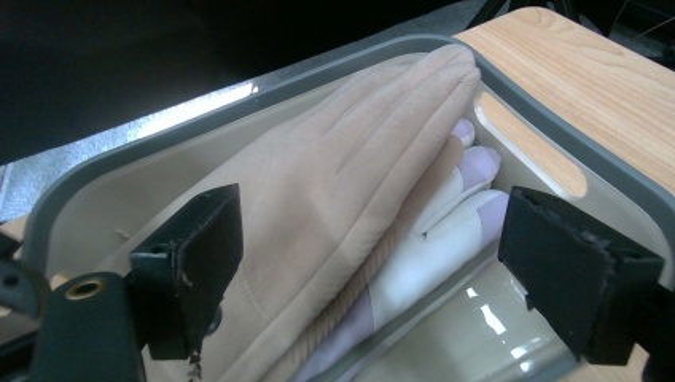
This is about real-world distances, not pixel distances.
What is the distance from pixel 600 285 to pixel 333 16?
1157 millimetres

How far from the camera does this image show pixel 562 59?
32.5cm

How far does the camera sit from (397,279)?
0.154 m

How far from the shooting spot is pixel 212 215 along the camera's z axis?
7.8 centimetres

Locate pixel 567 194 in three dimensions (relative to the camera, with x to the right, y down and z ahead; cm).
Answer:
(11.9, 0.2, 17.7)

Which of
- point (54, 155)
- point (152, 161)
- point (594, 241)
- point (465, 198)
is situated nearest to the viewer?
point (594, 241)

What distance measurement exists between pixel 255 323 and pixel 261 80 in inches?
43.15

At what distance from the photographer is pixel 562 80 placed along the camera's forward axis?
307 mm

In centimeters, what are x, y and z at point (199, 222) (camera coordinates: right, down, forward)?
(-2.9, 0.7, 7.4)

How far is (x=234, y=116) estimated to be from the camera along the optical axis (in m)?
0.216

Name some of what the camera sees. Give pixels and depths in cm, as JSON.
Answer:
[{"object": "white glove", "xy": [444, 231], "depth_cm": 16.3}, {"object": "tan glove", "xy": [319, 183], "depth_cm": 16.3}]

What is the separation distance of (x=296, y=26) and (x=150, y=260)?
1.115m

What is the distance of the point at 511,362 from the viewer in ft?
0.599

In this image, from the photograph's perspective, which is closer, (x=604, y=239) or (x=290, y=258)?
(x=604, y=239)

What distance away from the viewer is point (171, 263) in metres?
0.063

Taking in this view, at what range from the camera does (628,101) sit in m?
0.282

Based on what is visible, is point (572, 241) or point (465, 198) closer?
point (572, 241)

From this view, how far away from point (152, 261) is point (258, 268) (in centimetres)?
9.2
